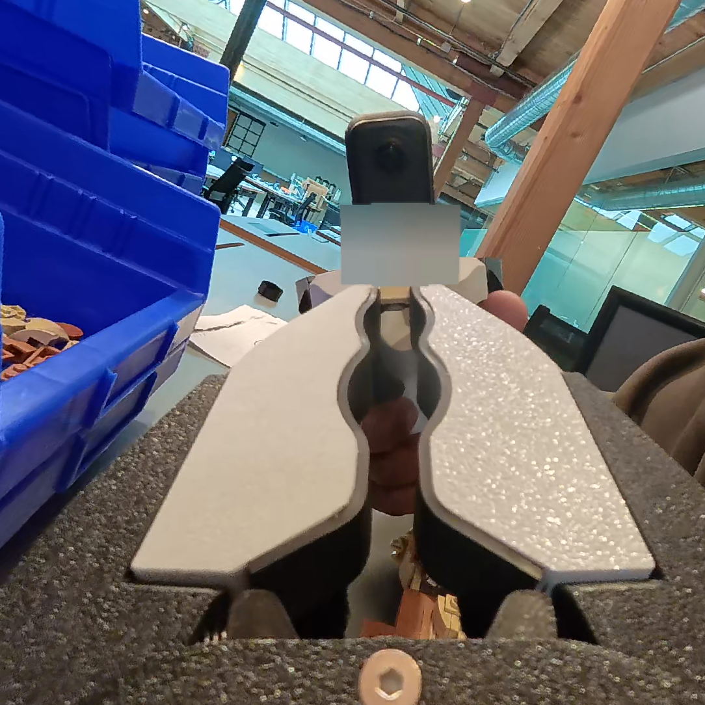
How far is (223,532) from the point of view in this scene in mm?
71

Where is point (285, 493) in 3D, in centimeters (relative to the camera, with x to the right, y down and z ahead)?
(-0.9, 1.9, 7.5)

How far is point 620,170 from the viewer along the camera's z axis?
4.043 metres

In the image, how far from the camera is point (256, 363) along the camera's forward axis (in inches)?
3.93

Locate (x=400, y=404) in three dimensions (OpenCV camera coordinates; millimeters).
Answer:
(23, 23, 234)

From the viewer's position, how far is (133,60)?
11.74 inches

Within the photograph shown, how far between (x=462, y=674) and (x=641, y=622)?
2.2 cm

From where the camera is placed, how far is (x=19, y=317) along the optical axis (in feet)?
0.943

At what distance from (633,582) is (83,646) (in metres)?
0.062

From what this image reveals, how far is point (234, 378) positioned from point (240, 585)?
40mm

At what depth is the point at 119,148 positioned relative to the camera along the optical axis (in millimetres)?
365

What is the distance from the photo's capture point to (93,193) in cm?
30.2

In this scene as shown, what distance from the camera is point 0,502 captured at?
15.2 cm

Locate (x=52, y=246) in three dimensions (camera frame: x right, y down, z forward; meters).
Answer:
(-0.164, -0.060, 0.305)

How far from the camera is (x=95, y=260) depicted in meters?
0.307
